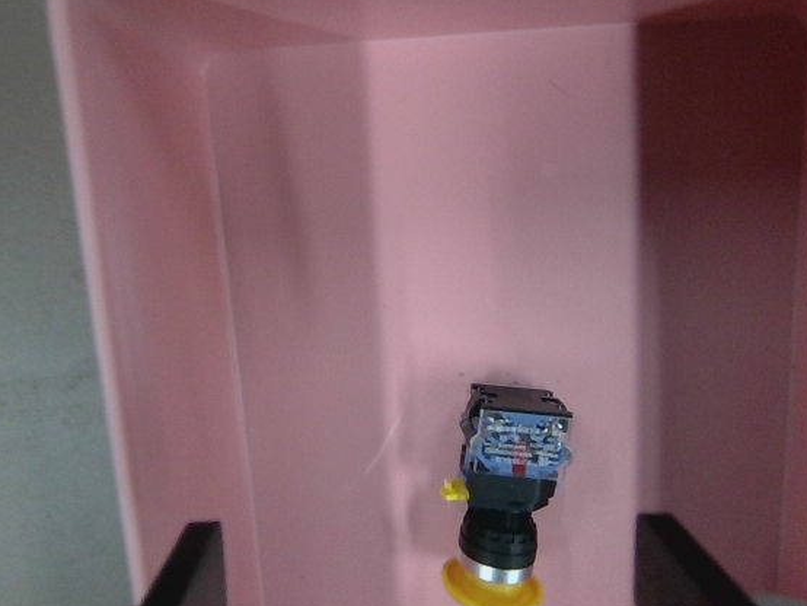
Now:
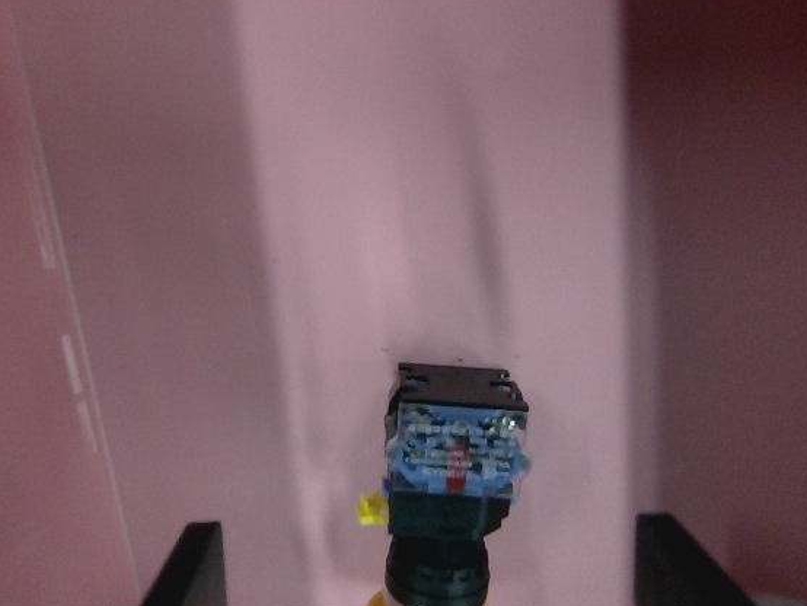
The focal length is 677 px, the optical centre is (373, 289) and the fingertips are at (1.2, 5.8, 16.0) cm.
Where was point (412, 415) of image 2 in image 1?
[489, 419]
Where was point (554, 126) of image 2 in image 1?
[588, 216]
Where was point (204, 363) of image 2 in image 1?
[327, 384]
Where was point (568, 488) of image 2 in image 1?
[593, 481]
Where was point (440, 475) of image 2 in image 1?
[508, 462]
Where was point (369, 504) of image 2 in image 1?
[452, 486]
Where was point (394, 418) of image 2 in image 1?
[471, 423]
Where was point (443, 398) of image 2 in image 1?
[511, 407]
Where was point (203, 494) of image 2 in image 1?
[317, 487]
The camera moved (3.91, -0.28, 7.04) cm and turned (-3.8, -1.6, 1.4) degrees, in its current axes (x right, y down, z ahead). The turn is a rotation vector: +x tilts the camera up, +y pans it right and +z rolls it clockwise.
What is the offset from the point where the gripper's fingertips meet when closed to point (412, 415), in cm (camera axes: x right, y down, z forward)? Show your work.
Same point in image 1: (489, 419)
Lens distortion: small
Without the rotation = (489, 419) rotated by (3.8, 1.6, -1.4) degrees = (510, 370)
Parallax in x = 510 - 412 = 98 px
Pixels from centre = 510 - 373 = 137 px
Depth = (focal length * move right - pixels from centre * move ahead) / parallax = (677 * 3.91 - 137 * 7.04) / 98 = (2647.07 - 964.48) / 98 = 1682.59 / 98 = 17.2 cm
Right of the camera = (x - centre x) * depth / focal length = (412 - 373) * 17.2 / 677 = 1.0 cm
Down from the camera = (y - centre y) * depth / focal length = (415 - 289) * 17.2 / 677 = 3.2 cm
Offset = (right, down, depth) - fingertips = (1.0, 3.2, 17.2) - (1.2, 5.8, 16.0) = (-0.2, -2.6, 1.2) cm
Between the fingers? no
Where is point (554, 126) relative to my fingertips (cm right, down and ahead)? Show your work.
Same point in image 1: (588, 216)
Lens distortion: small
Without the rotation = (588, 216) rotated by (3.8, 1.6, -1.4) degrees = (609, 164)
Parallax in x = 609 - 554 = 55 px
Pixels from centre = 609 - 373 = 236 px
Depth = (focal length * move right - pixels from centre * move ahead) / parallax = (677 * 3.91 - 236 * 7.04) / 55 = (2647.07 - 1661.44) / 55 = 985.63 / 55 = 17.9 cm
Right of the camera = (x - centre x) * depth / focal length = (554 - 373) * 17.9 / 677 = 4.8 cm
Down from the camera = (y - centre y) * depth / focal length = (126 - 289) * 17.9 / 677 = -4.3 cm
Offset = (right, down, depth) - fingertips = (4.8, -4.3, 17.9) - (1.2, 5.8, 16.0) = (3.6, -10.1, 1.9) cm
Between the fingers? no
